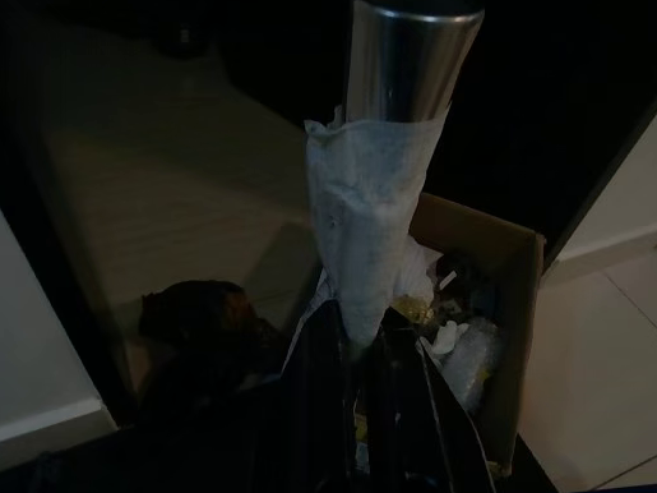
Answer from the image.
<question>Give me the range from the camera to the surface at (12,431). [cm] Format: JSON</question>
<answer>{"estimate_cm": 56.1}</answer>
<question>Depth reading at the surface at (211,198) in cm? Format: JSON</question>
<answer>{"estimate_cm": 90.8}</answer>
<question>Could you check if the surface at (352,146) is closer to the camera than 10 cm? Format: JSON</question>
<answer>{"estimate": true}</answer>
